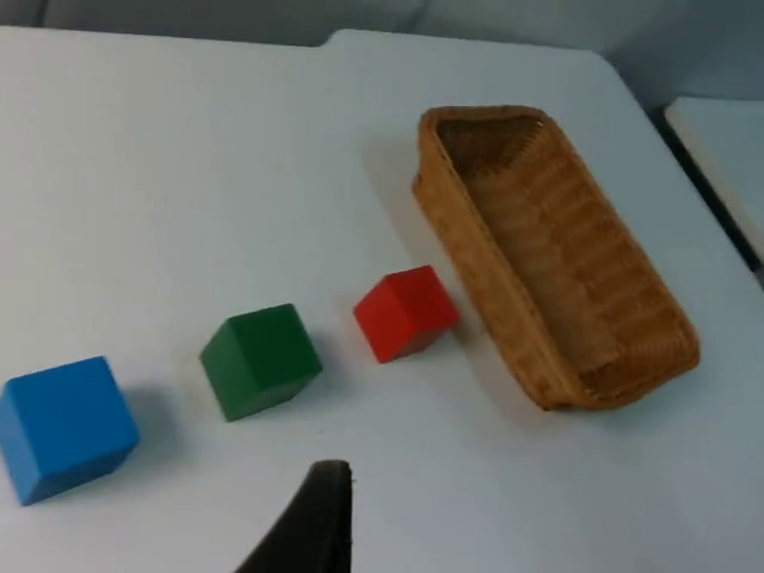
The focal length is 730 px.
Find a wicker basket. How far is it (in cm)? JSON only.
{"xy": [590, 331], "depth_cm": 70.3}
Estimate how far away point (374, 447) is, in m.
0.512
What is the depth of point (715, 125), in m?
1.166
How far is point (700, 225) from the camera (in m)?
0.943
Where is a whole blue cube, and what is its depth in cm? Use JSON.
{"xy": [67, 426], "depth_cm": 36.5}
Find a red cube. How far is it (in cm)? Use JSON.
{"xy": [404, 313], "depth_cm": 52.7}
